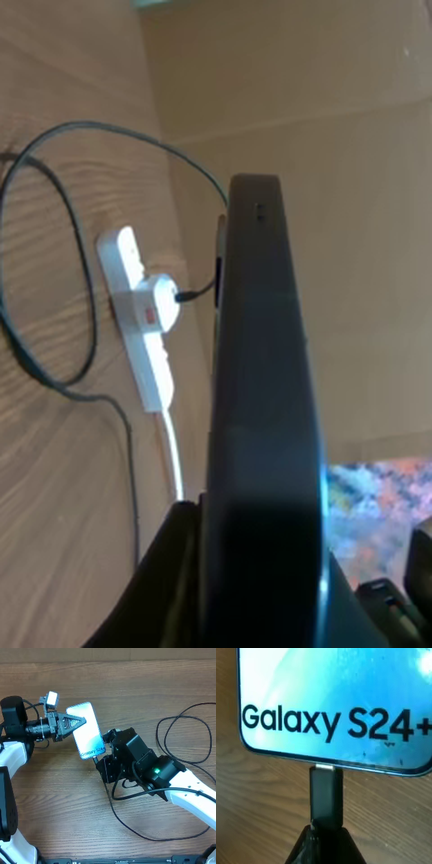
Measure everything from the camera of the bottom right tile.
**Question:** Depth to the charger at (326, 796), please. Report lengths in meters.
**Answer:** roughly 0.087m

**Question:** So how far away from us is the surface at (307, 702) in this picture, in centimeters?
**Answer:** roughly 8.3cm

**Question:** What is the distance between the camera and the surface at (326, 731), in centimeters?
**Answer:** roughly 8.2cm

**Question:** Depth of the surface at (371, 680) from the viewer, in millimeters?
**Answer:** roughly 74mm

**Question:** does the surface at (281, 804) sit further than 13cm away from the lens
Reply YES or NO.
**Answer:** YES

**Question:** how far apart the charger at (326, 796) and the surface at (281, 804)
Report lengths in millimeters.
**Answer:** roughly 229mm

